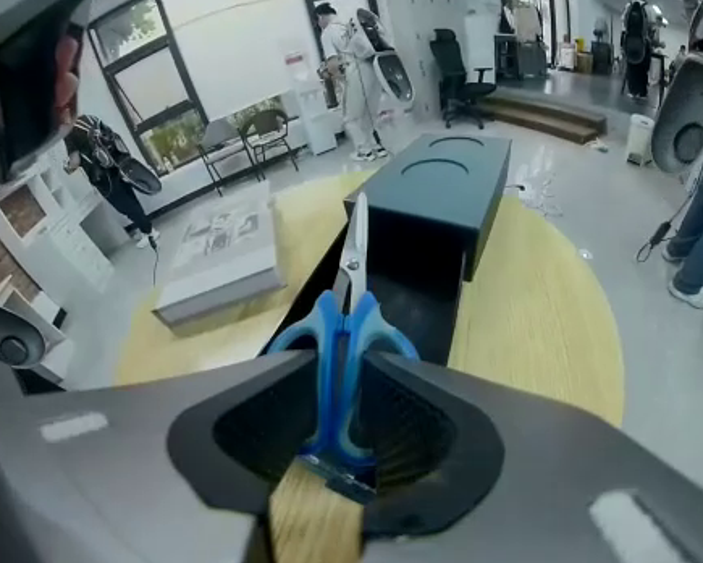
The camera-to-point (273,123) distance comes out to 2.22 m.
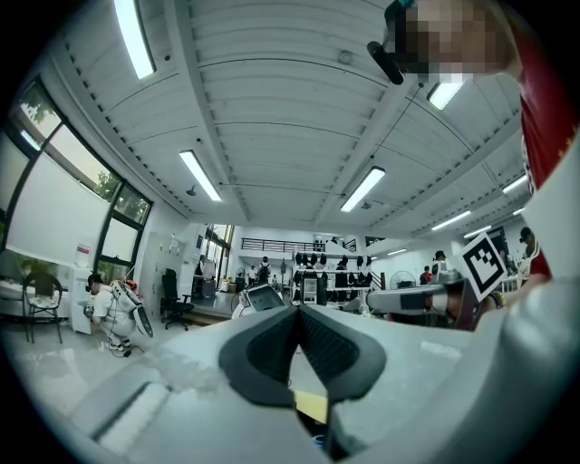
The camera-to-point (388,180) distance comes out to 2.01 m.
